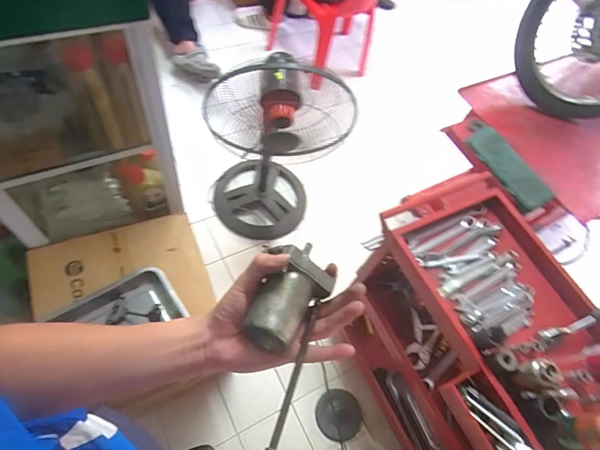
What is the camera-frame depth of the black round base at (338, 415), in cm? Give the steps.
Edge pixels: (339, 388), (339, 442)
Physical size across the view ~ 18.5 cm
Size in pixels = 442 - 388 = 54 px
Focal length ~ 390 px
Distance from the camera = focal length * physical size / size in pixels = 390 * 18.5 / 54 = 133.6 cm
